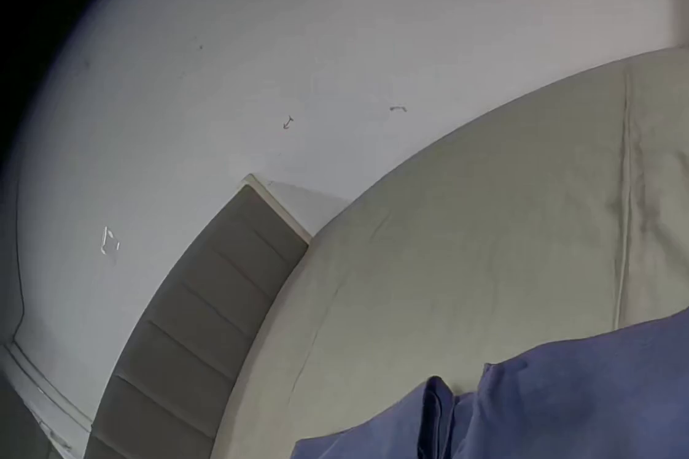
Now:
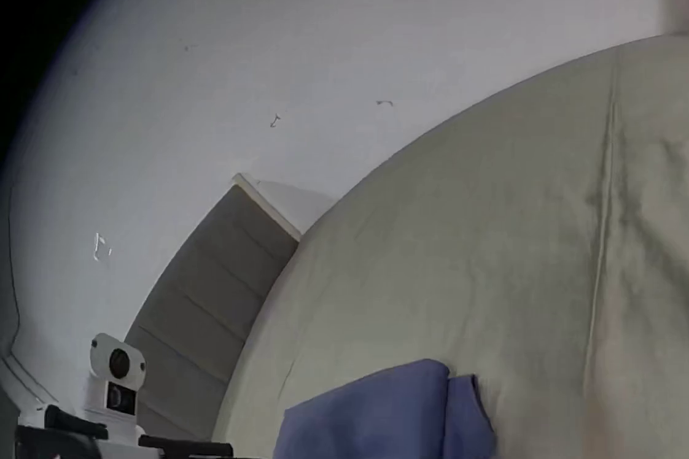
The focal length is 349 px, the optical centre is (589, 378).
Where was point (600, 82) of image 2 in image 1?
[614, 92]
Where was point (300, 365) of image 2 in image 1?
[314, 363]
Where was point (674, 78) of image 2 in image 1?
[686, 90]
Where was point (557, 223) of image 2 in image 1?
[576, 229]
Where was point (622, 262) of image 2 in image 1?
[641, 268]
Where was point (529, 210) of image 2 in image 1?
[548, 216]
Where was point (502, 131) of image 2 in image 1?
[517, 139]
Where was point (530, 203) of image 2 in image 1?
[549, 209]
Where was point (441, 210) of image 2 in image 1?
[458, 214]
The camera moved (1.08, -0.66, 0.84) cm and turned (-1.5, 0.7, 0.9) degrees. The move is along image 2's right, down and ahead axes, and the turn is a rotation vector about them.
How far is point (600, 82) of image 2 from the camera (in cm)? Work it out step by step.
Match in image 1: (614, 92)
Lens distortion: too large to triangulate
Estimated depth ≈ 47.6 cm
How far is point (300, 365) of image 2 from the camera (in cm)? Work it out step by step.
Match in image 1: (314, 363)
Lens distortion: too large to triangulate
Estimated depth ≈ 37.1 cm
